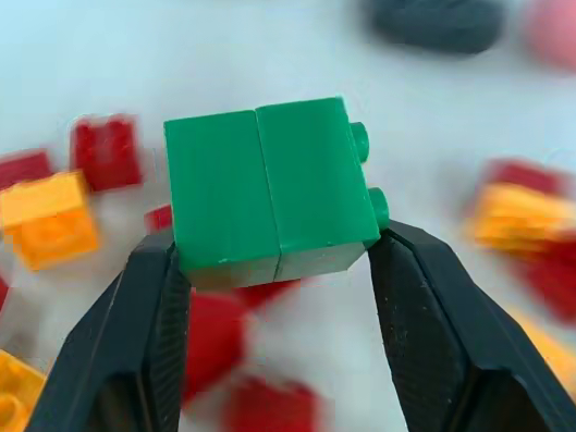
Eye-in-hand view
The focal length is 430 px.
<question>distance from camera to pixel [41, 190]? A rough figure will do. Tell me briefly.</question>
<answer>The distance from the camera to pixel [41, 190] is 15 cm.</answer>
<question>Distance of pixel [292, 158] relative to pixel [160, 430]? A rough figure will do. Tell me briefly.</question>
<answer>Pixel [160, 430] and pixel [292, 158] are 5 cm apart.</answer>
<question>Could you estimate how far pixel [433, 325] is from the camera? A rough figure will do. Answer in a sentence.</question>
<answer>From the look of it, pixel [433, 325] is 7 cm from the camera.</answer>
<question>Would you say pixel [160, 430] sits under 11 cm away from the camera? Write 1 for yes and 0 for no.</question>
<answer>1</answer>
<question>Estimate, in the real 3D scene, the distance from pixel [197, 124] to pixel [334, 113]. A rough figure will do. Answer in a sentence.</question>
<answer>The vector from pixel [197, 124] to pixel [334, 113] has a length of 3 cm.</answer>
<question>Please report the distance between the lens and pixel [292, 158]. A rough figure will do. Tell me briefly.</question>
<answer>The camera sees pixel [292, 158] at a depth of 9 cm.</answer>
